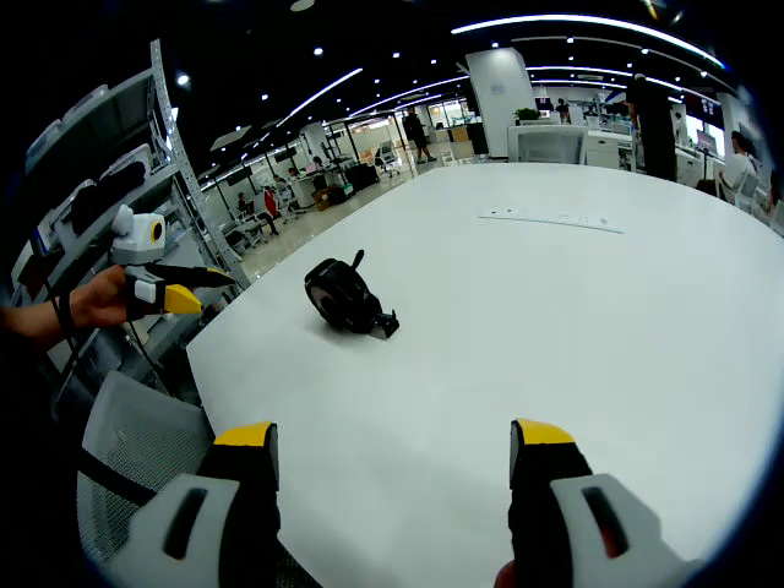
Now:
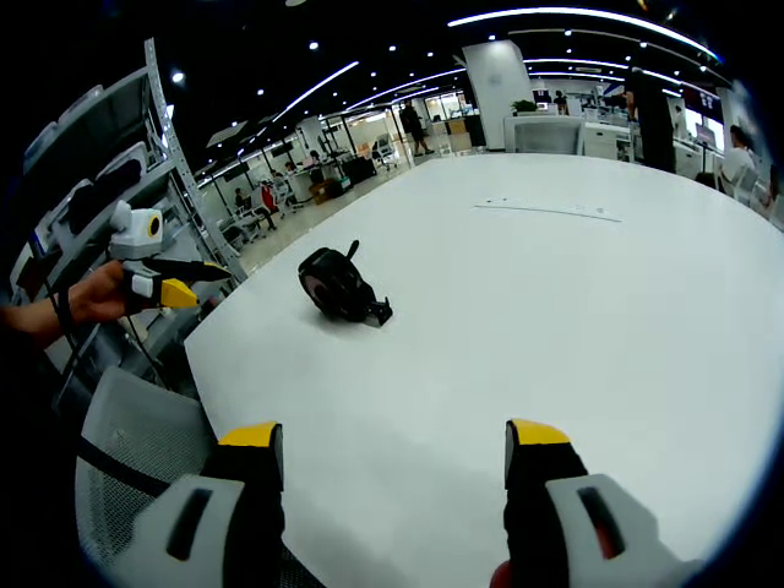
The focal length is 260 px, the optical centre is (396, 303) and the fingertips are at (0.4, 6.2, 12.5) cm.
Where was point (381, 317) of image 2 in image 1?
[388, 329]
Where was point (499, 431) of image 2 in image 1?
[500, 438]
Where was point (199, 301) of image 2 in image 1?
[202, 307]
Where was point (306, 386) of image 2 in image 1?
[311, 395]
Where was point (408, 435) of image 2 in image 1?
[412, 443]
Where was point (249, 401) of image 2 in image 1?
[252, 406]
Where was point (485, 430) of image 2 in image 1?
[487, 437]
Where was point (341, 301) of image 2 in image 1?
[346, 312]
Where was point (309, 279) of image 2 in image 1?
[315, 290]
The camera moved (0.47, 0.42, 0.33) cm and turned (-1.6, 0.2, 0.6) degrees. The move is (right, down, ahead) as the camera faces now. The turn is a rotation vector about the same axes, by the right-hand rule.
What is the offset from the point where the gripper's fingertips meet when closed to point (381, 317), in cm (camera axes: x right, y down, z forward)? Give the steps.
Match in image 1: (388, 329)
Lens distortion: small
Without the rotation = (388, 329) rotated by (1.6, -0.2, -0.6) degrees = (387, 322)
Disparity in x = 387 - 381 = 6 px, too small to triangulate
Estimated depth ~ 29.6 cm
Right of the camera = (x - centre x) * depth / focal length = (381 - 396) * 29.6 / 260 = -1.7 cm
Down from the camera = (y - centre y) * depth / focal length = (317 - 303) * 29.6 / 260 = 1.6 cm
From the fingertips = (right, down, depth) - fingertips = (-1.7, 1.6, 29.6) - (0.4, 6.2, 12.5) = (-2.1, -4.6, 17.1) cm
Is that point where the fingertips would close? no
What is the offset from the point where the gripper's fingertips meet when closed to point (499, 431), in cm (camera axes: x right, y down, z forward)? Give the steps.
Match in image 1: (500, 438)
Lens distortion: too large to triangulate
Estimated depth ~ 16.8 cm
Right of the camera ~ 7.7 cm
Down from the camera ~ 9.7 cm
From the fingertips = (right, down, depth) - fingertips = (7.7, 9.7, 16.8) - (0.4, 6.2, 12.5) = (7.3, 3.5, 4.3) cm
Is that point where the fingertips would close? no
